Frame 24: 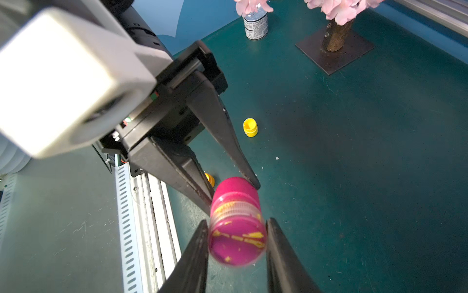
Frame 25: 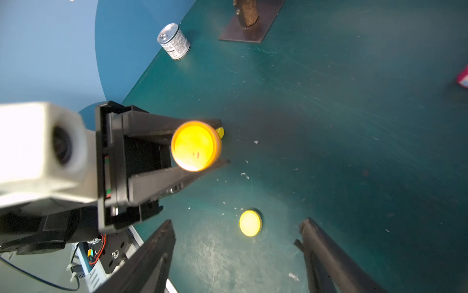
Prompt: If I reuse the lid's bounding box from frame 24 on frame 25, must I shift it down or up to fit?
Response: up

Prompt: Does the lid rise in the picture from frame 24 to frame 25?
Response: yes

